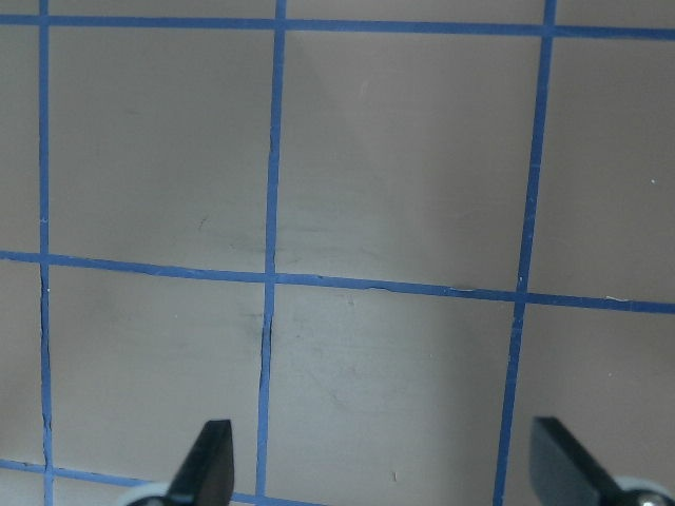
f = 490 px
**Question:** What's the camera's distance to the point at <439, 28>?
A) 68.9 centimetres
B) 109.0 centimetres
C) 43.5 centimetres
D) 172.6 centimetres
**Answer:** C

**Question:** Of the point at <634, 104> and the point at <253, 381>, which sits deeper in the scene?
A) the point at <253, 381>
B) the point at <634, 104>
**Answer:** A

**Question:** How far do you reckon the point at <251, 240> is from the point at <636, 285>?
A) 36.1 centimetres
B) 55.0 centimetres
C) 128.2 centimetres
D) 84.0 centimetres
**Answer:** A

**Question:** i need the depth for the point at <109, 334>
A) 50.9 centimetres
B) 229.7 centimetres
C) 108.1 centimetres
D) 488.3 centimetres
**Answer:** A

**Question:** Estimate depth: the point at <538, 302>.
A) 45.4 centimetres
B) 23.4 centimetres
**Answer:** A

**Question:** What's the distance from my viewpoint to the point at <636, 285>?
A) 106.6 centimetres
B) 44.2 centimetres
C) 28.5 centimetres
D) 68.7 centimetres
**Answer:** B

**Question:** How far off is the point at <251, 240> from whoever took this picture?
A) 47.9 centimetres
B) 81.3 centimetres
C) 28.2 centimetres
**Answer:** A

